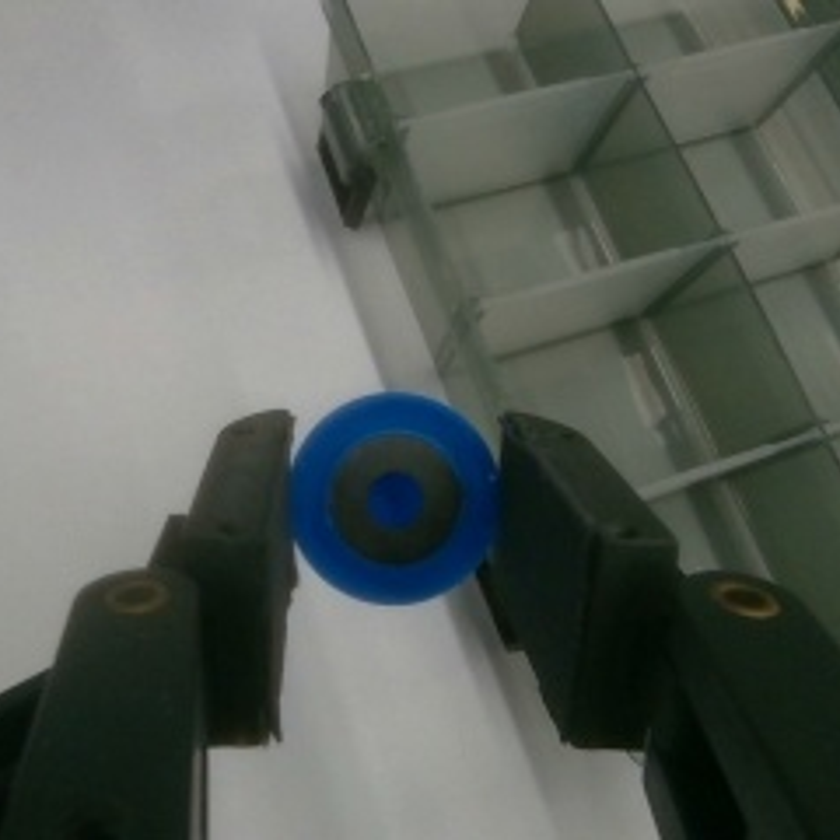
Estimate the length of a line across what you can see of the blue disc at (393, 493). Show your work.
True size ~ 2.4 cm
Endpoints: (393, 393), (393, 603)
Size in the image = 603 - 393 = 210 px
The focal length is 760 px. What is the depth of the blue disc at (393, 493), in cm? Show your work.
Depth = focal length * true size / size in the image = 760 * 2.4 / 210 = 8.7 cm
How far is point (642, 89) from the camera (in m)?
0.186
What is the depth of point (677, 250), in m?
0.171
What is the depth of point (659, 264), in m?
0.173
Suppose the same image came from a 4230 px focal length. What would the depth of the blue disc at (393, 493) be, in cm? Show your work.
Depth = focal length * true size / size in the image = 4230 * 2.4 / 210 = 48.3 cm
